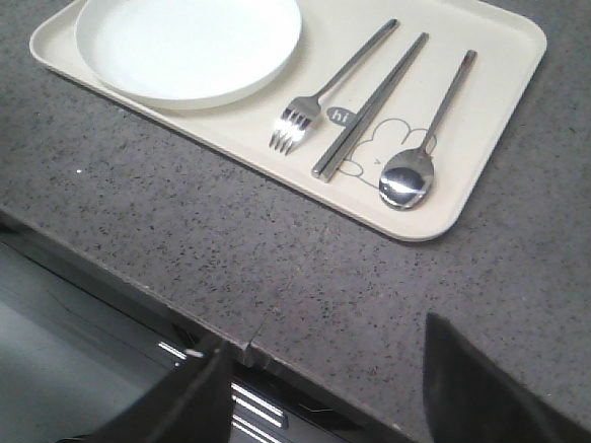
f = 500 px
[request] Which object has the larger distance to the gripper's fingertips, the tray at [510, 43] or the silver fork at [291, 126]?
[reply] The tray.
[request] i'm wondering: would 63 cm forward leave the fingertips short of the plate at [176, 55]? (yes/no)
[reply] No.
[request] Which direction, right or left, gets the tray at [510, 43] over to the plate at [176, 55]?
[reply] Left.
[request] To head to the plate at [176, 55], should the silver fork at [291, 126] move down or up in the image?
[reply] Up.
